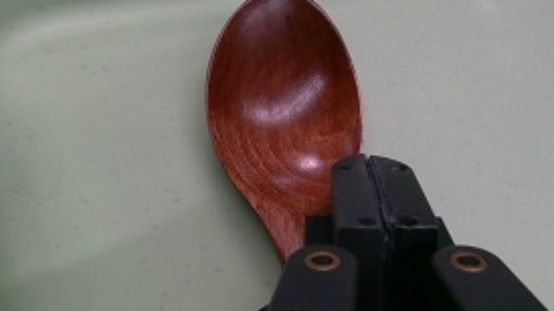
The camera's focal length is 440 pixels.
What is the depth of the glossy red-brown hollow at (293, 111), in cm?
11.3
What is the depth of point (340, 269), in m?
0.071
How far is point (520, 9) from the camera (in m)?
0.187
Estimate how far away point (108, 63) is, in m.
0.121
